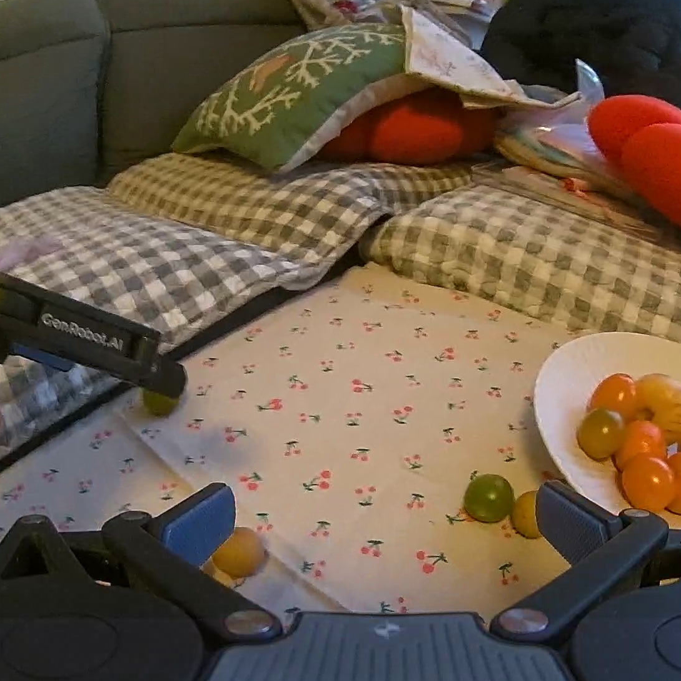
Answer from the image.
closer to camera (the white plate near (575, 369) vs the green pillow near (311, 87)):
white plate
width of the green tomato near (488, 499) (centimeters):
2.8
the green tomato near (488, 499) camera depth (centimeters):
24.7
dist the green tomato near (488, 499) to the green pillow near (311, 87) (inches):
19.4
